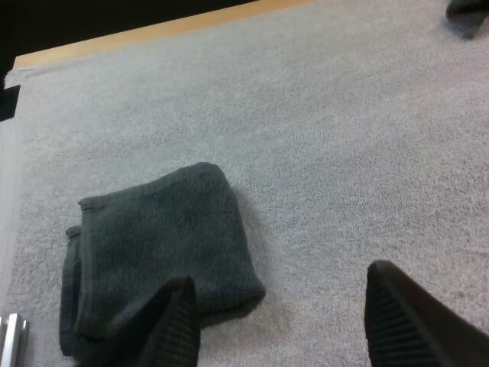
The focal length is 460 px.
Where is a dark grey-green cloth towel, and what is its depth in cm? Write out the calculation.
Location: (173, 225)
Edges: (62, 282), (245, 233)
Apparent size = √((245 - 62)² + (282 - 233)²) = 189 px
Actual size ≈ 14.5 cm
Depth = focal length · actual size / apparent size = 460 · 14.5 / 189 = 35.3 cm
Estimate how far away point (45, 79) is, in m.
0.65
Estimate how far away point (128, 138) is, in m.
0.53
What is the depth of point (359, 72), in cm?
57.5
